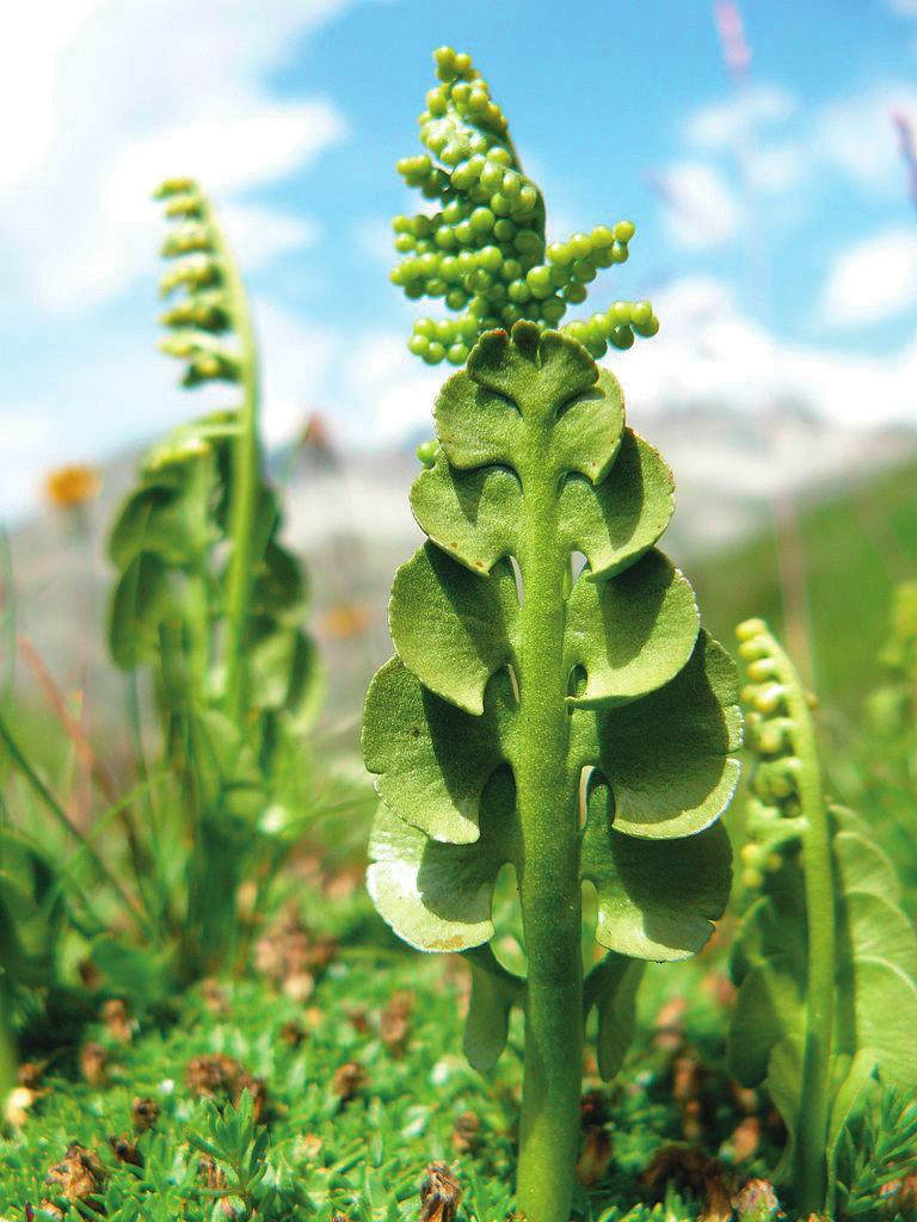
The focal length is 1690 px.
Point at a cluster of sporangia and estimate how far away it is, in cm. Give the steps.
Location: (494, 235)
Edge pixels: (436, 51), (595, 357)
Size in the image = √((595 − 436)² + (357 − 51)²) = 345 px
Actual size ≈ 2.0 cm
Distance = focal length × actual size ÷ size in the image = 1690 × 2.0 ÷ 345 = 9.8 cm
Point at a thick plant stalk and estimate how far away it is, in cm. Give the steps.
Location: (547, 861)
Edge pixels: (541, 426), (553, 1215)
Size in the image = √((553 − 541)² + (1215 − 426)²) = 789 px
Actual size ≈ 4.6 cm
Distance = focal length × actual size ÷ size in the image = 1690 × 4.6 ÷ 789 = 9.9 cm
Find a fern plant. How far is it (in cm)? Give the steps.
Location: (213, 602)
Edge pixels: (189, 180), (225, 962)
Size in the image = √((225 − 189)² + (962 − 180)²) = 783 px
Actual size ≈ 6.7 cm
Distance = focal length × actual size ÷ size in the image = 1690 × 6.7 ÷ 783 = 14.5 cm
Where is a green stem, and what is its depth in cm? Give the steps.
Location: (816, 956)
Edge pixels: (781, 653), (816, 1210)
Size in the image = √((816 − 781)² + (1210 − 653)²) = 558 px
Actual size ≈ 3.4 cm
Distance = focal length × actual size ÷ size in the image = 1690 × 3.4 ÷ 558 = 10.3 cm
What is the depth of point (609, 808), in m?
0.10
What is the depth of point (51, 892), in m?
0.12
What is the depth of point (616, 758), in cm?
9.9
